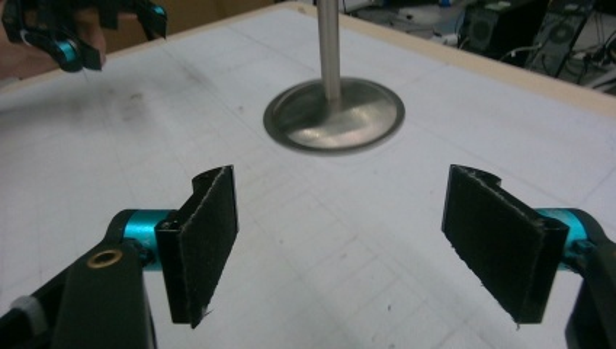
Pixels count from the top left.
Looking at this photo, is the point at (483, 130) or the point at (468, 85) farther from where the picture was taken?
A. the point at (483, 130)
B. the point at (468, 85)
-> B
How much distance lies between the point at (430, 74) and the point at (440, 83), point to point?
A. 2.4 centimetres
B. 4.0 centimetres
C. 6.5 centimetres
D. 10.7 centimetres
-> A
Who is nearer to the camera, the point at (377, 69) or the point at (254, 217)?
A. the point at (254, 217)
B. the point at (377, 69)
-> A
Which has the lower depth value, the point at (440, 83) or the point at (71, 202)?
A. the point at (71, 202)
B. the point at (440, 83)
-> A
Distance of the point at (430, 74) from the lens?
A. 4.7 centimetres
B. 37.7 centimetres
C. 9.4 centimetres
D. 18.8 centimetres
-> B
